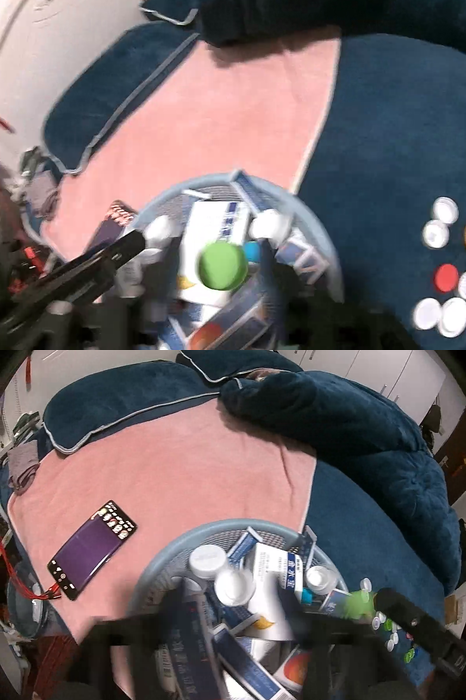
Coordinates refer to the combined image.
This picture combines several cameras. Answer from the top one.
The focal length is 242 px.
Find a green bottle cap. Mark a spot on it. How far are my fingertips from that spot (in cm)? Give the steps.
Where the fingertips would meet: pixel (218, 255), depth ≈ 12.9 cm
Green bottle cap: pixel (222, 265), depth ≈ 11.2 cm
Ahead = object depth − fingertip depth = 11.2 − 12.9 = -1.7 cm
Right of the fingertips ≈ 0.2 cm
Down from the fingertips ≈ 0.0 cm
Total distance = √(ahead² + right² + down²) = √((-1.7)² + 0.2² + 0.0²) = 1.7 cm
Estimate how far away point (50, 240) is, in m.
0.527
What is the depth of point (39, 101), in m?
0.658
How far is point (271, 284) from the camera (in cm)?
8.6
